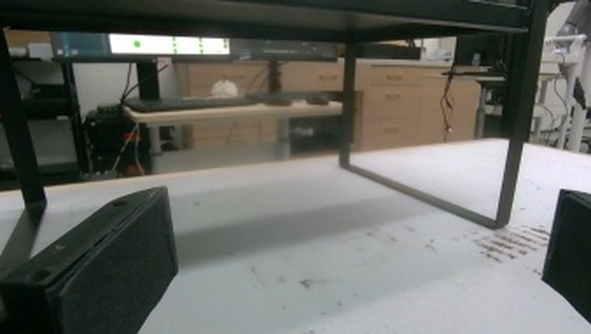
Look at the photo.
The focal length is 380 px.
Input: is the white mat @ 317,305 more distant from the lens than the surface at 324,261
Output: no
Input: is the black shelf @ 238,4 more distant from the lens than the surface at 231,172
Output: no
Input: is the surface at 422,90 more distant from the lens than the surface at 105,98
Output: no
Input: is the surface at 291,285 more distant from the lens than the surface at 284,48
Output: no
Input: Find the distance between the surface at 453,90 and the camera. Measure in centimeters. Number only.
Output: 187.3
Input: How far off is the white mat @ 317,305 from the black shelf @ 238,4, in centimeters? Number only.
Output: 14.5
